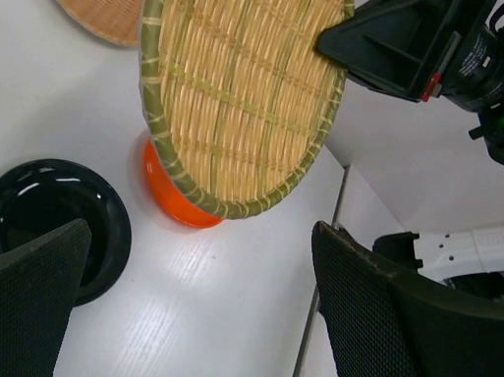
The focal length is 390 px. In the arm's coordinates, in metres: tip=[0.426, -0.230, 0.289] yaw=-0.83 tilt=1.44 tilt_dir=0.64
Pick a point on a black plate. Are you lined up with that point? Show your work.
Black plate: pixel (43, 194)
Going straight down, the gripper lands at: (11, 323)
Offset right in the image ≈ -0.005 m, ignoring height (the point only appears right of the landing spot because of the viewpoint)
Offset up in the image ≈ 0.121 m
Image right, in the arm's axes = (cos(yaw), sin(yaw)) = (cos(-0.83), sin(-0.83)) = (0.675, -0.738)
Image up, in the arm's axes = (-sin(yaw), cos(yaw)) = (0.738, 0.675)
Move = offset right × image right + offset up × image up = -0.005 × (0.675, -0.738) + 0.121 × (0.738, 0.675) = (0.086, 0.085) m
Goal = tip + move = (0.426, -0.230) + (0.086, 0.085) = (0.512, -0.145) m
Distance to move = √(0.086² + 0.085²) = 0.121 m
Lined up (within 0.02 m)? 0.121 ≥ 0.02, so no
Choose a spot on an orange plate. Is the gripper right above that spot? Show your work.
Orange plate: pixel (166, 194)
Going straight down, the gripper lands at: (11, 323)
Offset right in the image ≈ 0.138 m
Offset up in the image ≈ 0.172 m
Image right, in the arm's axes = (cos(yaw), sin(yaw)) = (cos(-0.83), sin(-0.83)) = (0.675, -0.738)
Image up, in the arm's axes = (-sin(yaw), cos(yaw)) = (0.738, 0.675)
Move = offset right × image right + offset up × image up = 0.138 × (0.675, -0.738) + 0.172 × (0.738, 0.675) = (0.220, 0.014) m
Goal = tip + move = (0.426, -0.230) + (0.220, 0.014) = (0.646, -0.216) m
Distance to move = √(0.220² + 0.014²) = 0.220 m
Lined up (within 0.02 m)? 0.220 ≥ 0.02, so no
